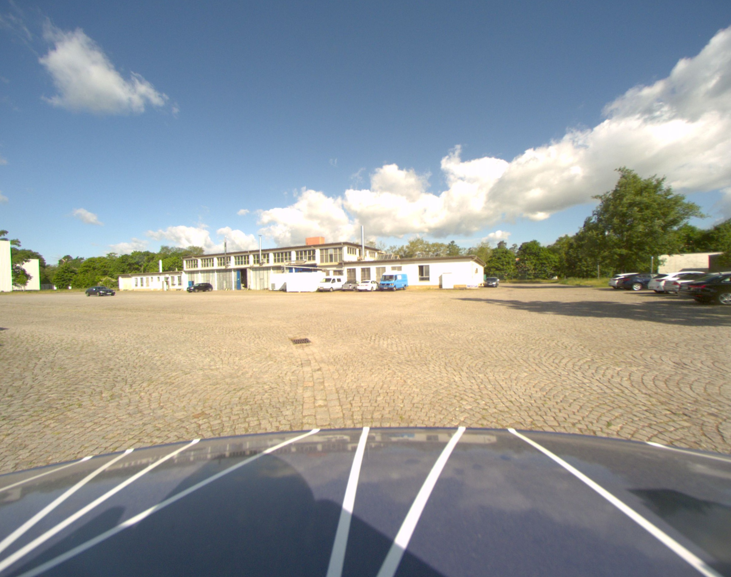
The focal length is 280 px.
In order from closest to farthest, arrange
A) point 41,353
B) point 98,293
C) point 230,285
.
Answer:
point 41,353 < point 98,293 < point 230,285

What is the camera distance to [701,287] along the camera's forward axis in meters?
12.6

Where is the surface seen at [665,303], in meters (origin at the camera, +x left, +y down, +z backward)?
(-14.86, 0.76, -13.98)

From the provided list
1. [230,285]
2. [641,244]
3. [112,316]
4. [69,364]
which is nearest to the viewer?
[69,364]

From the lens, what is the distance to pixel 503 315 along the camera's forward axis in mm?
11803

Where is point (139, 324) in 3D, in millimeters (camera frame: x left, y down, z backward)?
(9963, 1567, -12504)

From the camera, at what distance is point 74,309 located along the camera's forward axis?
69.3 feet

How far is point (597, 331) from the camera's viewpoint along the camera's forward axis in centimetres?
774

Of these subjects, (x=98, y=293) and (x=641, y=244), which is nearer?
(x=641, y=244)

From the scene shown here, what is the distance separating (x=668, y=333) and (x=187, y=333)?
45.8 feet

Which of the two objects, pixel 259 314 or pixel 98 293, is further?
pixel 98 293

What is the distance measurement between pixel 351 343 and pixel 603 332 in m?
6.94

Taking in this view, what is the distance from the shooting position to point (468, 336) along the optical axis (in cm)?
736

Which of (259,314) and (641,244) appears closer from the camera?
(259,314)

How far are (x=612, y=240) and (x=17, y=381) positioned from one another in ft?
130

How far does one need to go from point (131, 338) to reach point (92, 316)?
11.1m

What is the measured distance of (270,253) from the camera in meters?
50.9

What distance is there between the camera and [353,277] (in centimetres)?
4348

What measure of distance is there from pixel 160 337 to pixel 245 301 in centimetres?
1479

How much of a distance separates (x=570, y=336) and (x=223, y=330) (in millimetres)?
10686

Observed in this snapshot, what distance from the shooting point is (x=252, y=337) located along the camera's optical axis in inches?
341

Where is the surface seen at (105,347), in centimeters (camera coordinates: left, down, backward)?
(682, 156, -746)

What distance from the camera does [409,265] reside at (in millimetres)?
39329
